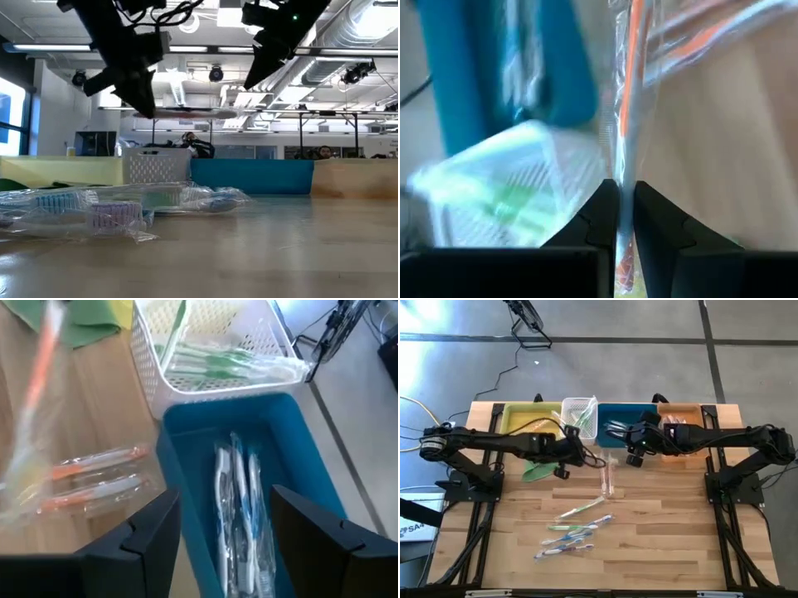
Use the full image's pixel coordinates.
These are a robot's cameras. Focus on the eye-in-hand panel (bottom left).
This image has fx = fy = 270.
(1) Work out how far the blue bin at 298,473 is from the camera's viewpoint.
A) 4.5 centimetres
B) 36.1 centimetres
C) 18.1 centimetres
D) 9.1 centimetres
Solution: B) 36.1 centimetres
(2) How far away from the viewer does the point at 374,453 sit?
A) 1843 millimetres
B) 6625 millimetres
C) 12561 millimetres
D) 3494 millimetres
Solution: A) 1843 millimetres
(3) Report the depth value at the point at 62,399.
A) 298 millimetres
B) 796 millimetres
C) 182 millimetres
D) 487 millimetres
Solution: A) 298 millimetres
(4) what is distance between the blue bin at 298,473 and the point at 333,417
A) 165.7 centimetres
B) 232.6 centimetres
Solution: A) 165.7 centimetres
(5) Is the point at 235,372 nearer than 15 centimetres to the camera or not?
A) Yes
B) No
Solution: B) No
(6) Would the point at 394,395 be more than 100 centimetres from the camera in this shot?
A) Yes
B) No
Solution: A) Yes
